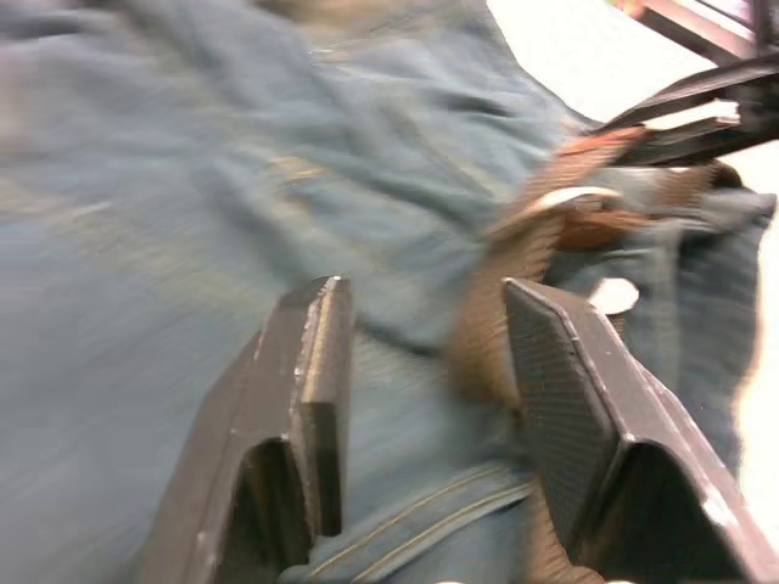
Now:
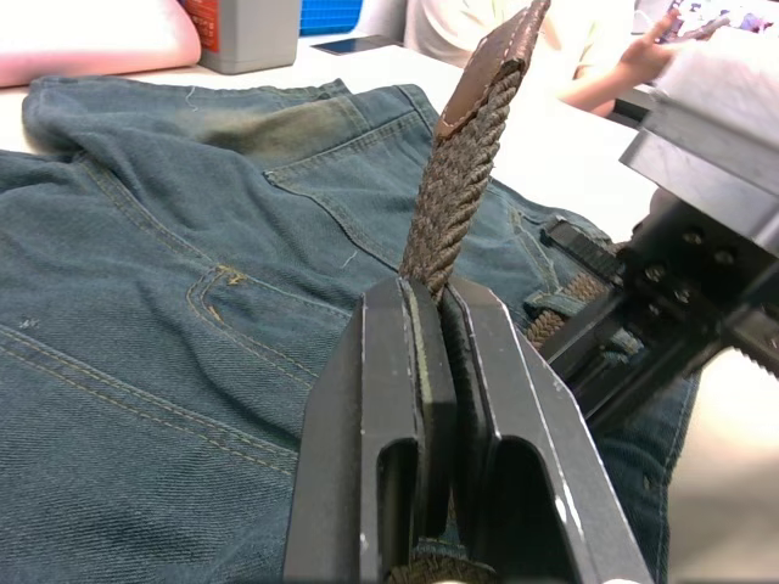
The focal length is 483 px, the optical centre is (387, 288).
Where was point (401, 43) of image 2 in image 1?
out of view
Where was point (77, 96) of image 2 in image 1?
out of view
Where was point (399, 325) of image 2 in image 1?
moved
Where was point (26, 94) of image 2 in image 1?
out of view
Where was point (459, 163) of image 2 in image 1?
moved
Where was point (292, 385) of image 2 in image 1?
[392, 289]
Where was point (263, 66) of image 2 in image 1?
out of view
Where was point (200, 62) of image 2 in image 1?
out of view
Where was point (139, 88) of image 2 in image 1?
out of view
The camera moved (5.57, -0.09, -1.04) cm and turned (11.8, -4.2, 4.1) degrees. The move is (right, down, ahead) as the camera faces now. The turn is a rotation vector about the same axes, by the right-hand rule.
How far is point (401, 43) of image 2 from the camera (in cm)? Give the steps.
Match in image 1: out of view, so can't triangulate
Estimated depth: about 91.8 cm
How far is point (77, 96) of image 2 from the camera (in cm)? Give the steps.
Match in image 1: out of view, so can't triangulate
Estimated depth: about 37.8 cm
